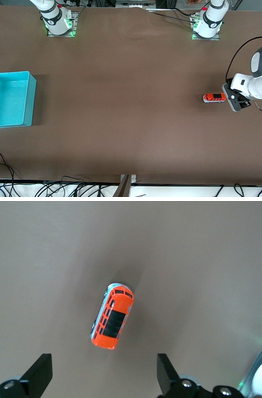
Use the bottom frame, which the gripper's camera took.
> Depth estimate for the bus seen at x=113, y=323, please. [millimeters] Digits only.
324
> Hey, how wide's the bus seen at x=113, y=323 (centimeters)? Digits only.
5.5
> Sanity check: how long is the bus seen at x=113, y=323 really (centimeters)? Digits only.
12.5
